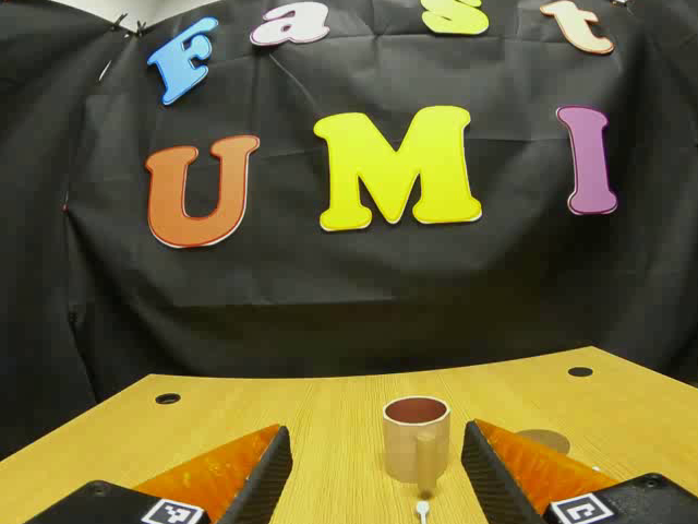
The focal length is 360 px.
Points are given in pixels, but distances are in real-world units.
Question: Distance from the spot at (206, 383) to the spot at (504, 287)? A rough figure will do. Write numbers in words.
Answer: sixty-eight centimetres

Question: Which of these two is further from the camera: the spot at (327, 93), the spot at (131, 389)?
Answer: the spot at (327, 93)

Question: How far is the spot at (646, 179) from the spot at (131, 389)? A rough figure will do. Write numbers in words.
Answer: one hundred thirty-four centimetres

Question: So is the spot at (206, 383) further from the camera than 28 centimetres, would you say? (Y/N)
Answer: Y

